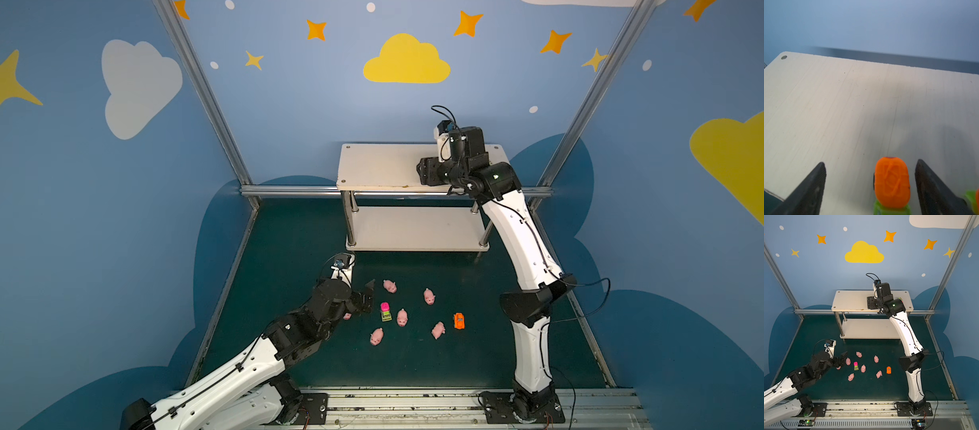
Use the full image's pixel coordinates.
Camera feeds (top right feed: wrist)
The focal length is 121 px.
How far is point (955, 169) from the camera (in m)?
0.111
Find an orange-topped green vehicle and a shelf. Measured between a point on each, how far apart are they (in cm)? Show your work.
Orange-topped green vehicle: at (891, 182), depth: about 8.3 cm
Shelf: at (825, 102), depth: about 17.1 cm
Difference across the image: about 9.1 cm
Depth difference = 17.1 - 8.3 = 8.8 cm
Distance = sqrt(difference across the image^2 + depth difference^2) = sqrt(9.1^2 + 8.8^2) = 12.7 cm
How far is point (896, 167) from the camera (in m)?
0.088
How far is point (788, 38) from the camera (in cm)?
39.9
